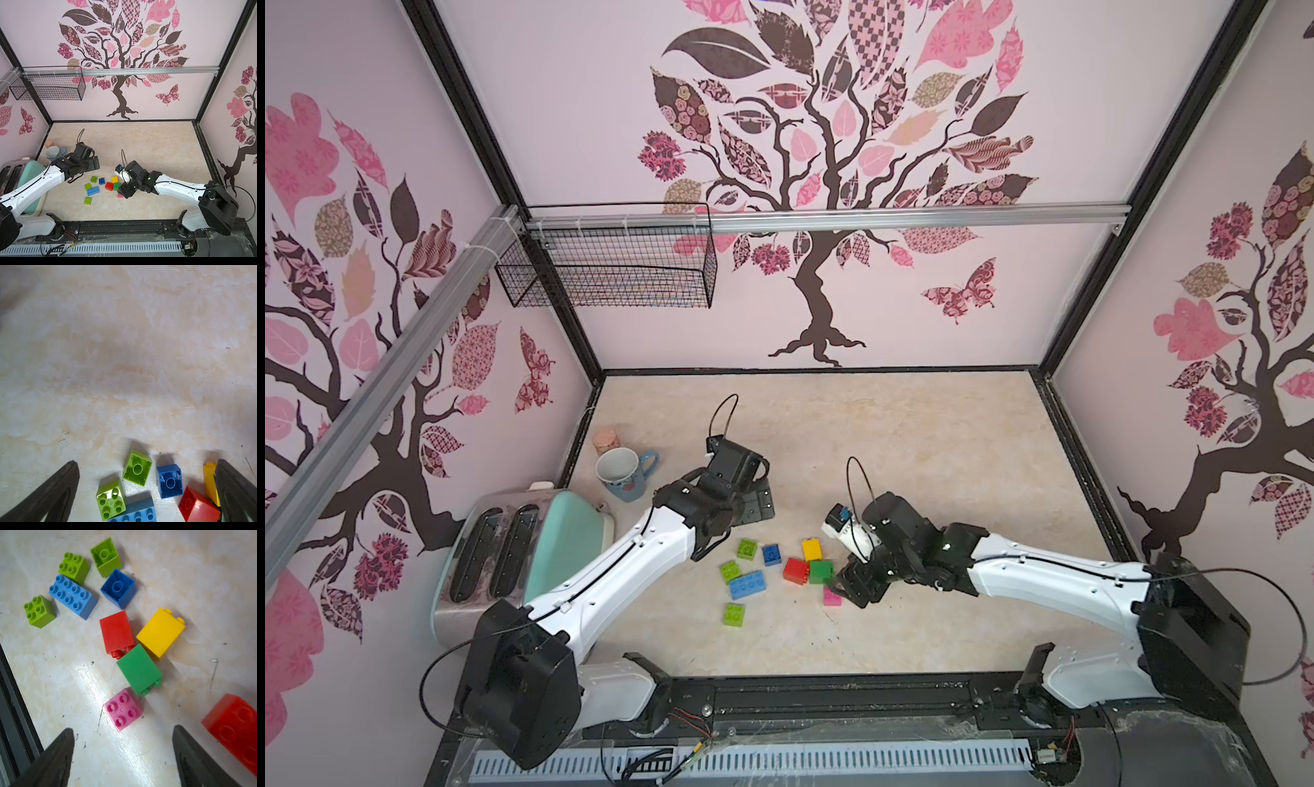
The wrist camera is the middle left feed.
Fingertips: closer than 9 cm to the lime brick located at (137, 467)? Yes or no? No.
